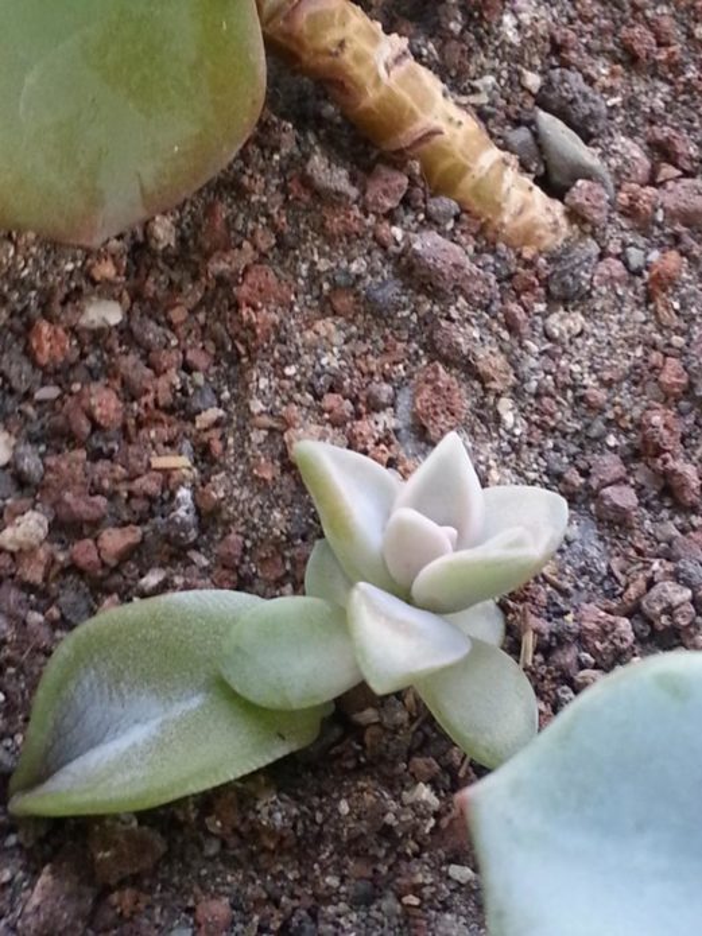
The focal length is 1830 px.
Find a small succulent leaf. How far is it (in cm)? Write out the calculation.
Location: (146, 713)
Endpoints: (16, 769), (321, 710)
Size in pixels = sqrt((321 - 16)^2 + (769 - 710)^2) = 311 px
Real size ≈ 2.3 cm
Depth = focal length * real size / size in pixels = 1830 * 2.3 / 311 = 13.5 cm
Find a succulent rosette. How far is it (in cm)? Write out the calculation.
Location: (406, 594)
Endpoints: (241, 694), (562, 500)
Size in pixels = sqrt((562 - 241)^2 + (694 - 500)^2) = 375 px
Real size ≈ 2.8 cm
Depth = focal length * real size / size in pixels = 1830 * 2.8 / 375 = 13.7 cm
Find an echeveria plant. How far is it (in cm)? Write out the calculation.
Location: (302, 648)
Endpoints: (15, 773), (565, 523)
Size in pixels = sqrt((565 - 15)^2 + (773 - 523)^2) = 604 px
Real size ≈ 4.5 cm
Depth = focal length * real size / size in pixels = 1830 * 4.5 / 604 = 13.6 cm
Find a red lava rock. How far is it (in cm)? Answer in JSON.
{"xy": [449, 268], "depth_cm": 16.0}
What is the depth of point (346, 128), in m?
0.163
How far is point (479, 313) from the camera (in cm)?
16.2
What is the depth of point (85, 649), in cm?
13.8
